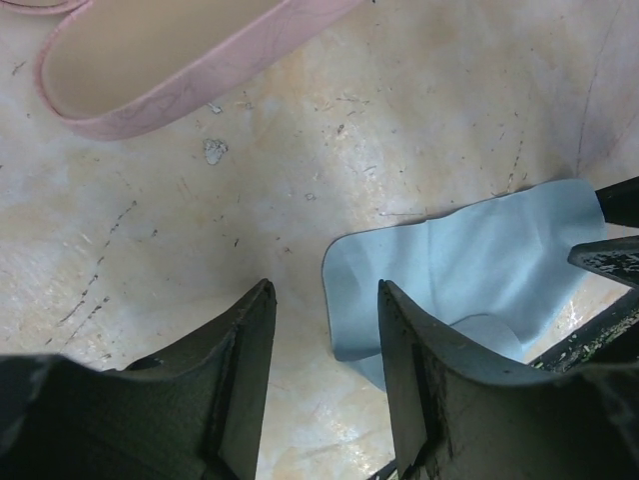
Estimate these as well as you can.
What's the range from the camera to the surface at (258, 62), in cm? Round it. Write numbers in words. Answer: nine centimetres
What is the direct line distance between the surface at (295, 144) and the surface at (455, 49), in cm? Round it. Write numbers in words. Answer: eight centimetres
Depth comparison between the surface at (607, 325) and the surface at (115, 343): which is farther? Answer: the surface at (607, 325)
Please report the distance between the lens and the surface at (237, 109). Answer in cm. Round it. Write numbers in words. Answer: fourteen centimetres
In this picture, how far from the camera is the surface at (455, 49), in cm? Round it. Write numbers in words. Answer: sixteen centimetres
Determine whether the surface at (346, 128) is positioned at a distance of less than 30 centimetres from the camera. (yes/no) Answer: yes
What's the distance to the surface at (295, 144) from the camera position, in cm? Round it. Write numbers in words. Answer: fifteen centimetres
